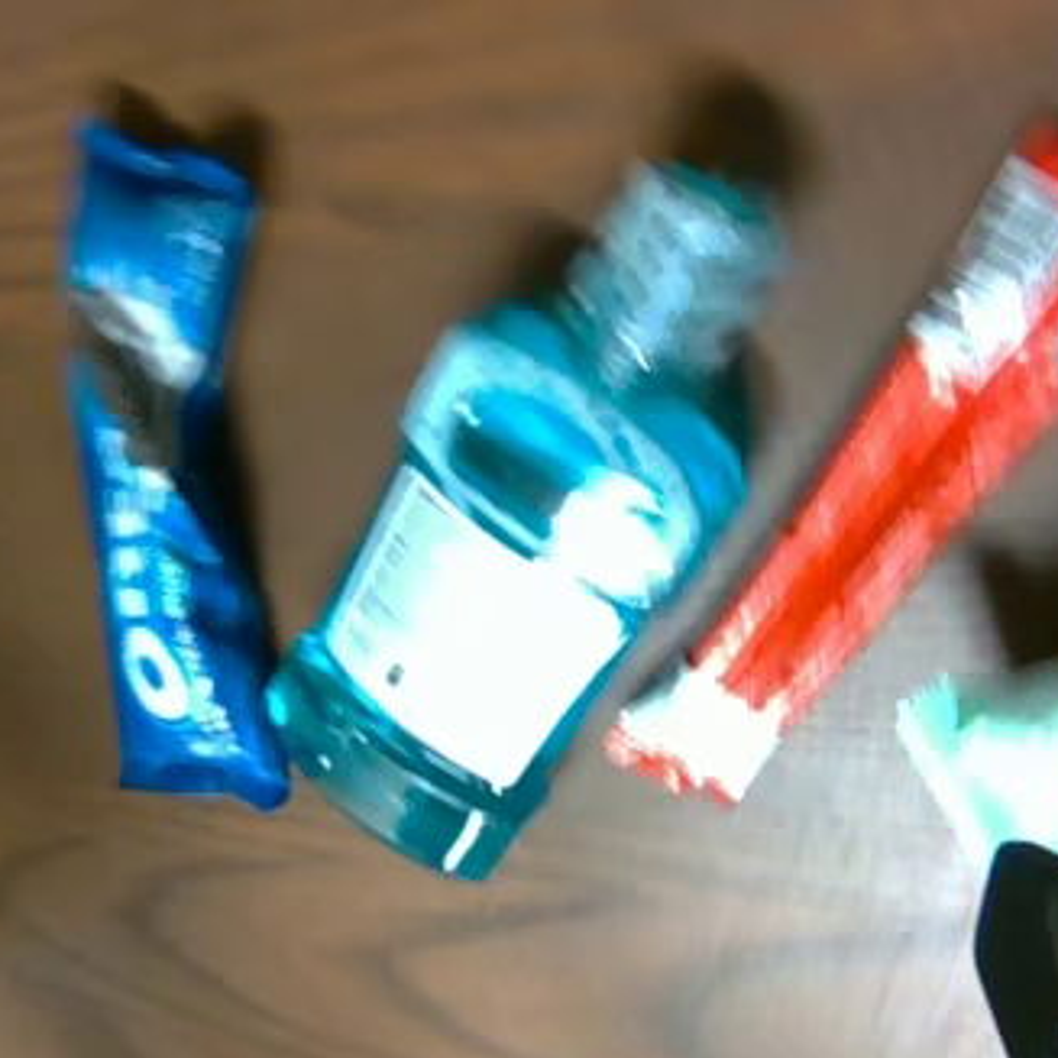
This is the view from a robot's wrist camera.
The breadth of the teal mouthwash bottle @ (571, 473) is about 2.7 in.
The teal mouthwash bottle @ (571, 473) lies at roughly 8.3 in from the camera.
